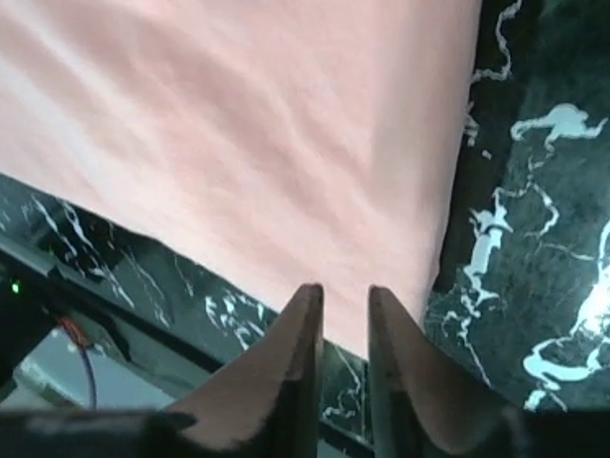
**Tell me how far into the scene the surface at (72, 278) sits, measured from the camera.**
roughly 517 mm

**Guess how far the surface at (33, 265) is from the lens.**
roughly 556 mm

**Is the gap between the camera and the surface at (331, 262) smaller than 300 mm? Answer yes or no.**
yes

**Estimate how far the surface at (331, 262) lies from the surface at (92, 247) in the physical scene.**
roughly 270 mm

